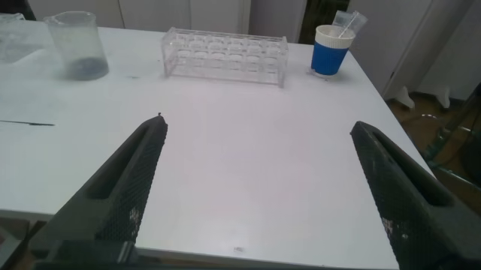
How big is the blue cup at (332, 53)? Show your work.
True span ≈ 10.0 cm
Edge pixels: (329, 75), (336, 26)
Span in pixels = sqrt((336 - 329)^2 + (75 - 26)^2) = 49 px
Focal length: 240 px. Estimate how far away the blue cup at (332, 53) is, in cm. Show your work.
Distance from the camera = focal length * true span / span in pixels = 240 * 10.0 / 49 = 49.0 cm
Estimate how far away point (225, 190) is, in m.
0.292
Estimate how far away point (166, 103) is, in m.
0.420
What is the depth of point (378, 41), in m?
1.413
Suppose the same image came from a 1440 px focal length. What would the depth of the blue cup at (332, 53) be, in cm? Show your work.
Distance from the camera = focal length * true span / span in pixels = 1440 * 10.0 / 49 = 293.9 cm
